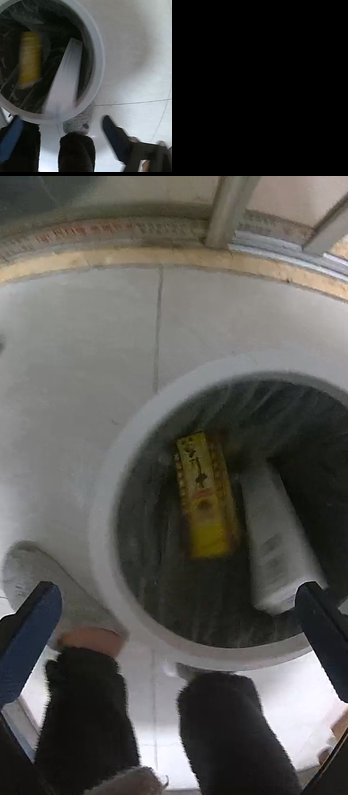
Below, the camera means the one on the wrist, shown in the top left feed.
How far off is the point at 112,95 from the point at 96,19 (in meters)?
0.278

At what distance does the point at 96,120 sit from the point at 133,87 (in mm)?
202

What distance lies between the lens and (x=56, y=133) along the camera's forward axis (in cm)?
49.4

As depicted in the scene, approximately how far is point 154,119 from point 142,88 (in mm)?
195

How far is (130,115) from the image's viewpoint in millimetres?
462

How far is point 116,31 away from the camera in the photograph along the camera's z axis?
0.334 meters

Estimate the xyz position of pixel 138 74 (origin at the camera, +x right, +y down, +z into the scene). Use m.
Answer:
(0.199, -0.043, 0.388)

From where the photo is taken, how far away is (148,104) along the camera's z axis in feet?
1.434

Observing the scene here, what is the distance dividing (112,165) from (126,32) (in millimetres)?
771

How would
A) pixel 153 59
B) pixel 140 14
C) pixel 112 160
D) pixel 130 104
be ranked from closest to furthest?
pixel 140 14 < pixel 153 59 < pixel 130 104 < pixel 112 160

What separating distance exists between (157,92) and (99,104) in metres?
0.265

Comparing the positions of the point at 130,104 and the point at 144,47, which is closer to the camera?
the point at 144,47

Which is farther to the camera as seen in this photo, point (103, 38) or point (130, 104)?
point (130, 104)

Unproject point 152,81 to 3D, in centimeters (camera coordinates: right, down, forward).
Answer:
(27.2, -1.8, 39.7)

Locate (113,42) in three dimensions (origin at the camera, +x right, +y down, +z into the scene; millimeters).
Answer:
(98, -142, 349)

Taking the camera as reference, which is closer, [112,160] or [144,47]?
[144,47]

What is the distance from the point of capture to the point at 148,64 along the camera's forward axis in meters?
0.371

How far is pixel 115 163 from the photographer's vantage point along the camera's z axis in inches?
23.75

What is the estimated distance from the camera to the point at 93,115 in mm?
460

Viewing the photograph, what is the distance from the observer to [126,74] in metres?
0.391

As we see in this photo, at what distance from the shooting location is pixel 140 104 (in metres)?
0.438

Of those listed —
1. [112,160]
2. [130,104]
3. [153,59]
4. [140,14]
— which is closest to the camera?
[140,14]

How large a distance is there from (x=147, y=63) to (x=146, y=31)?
114 mm
